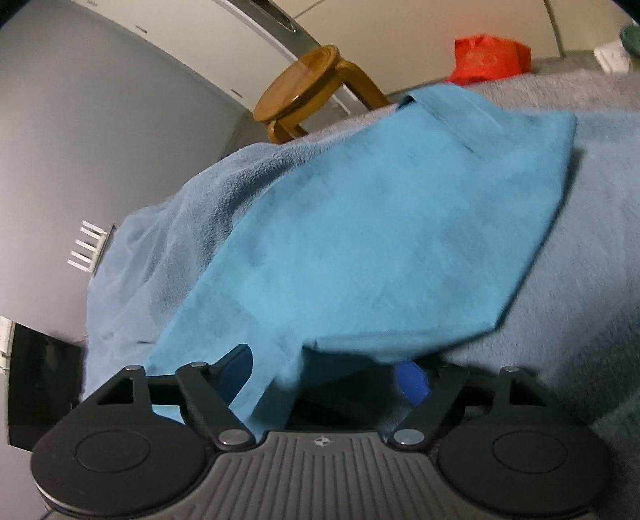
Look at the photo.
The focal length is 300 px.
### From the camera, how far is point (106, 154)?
137.5 cm

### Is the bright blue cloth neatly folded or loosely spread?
It is loosely spread, with its near edge bunched up by the gripper.

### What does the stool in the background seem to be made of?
Wood

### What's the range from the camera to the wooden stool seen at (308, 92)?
65.0 cm

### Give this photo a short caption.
Gripper lifting a bright blue cloth

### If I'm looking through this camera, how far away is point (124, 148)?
145.5 cm

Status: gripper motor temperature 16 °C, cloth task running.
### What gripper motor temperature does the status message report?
The status message reports a gripper motor temperature of 16 °C.

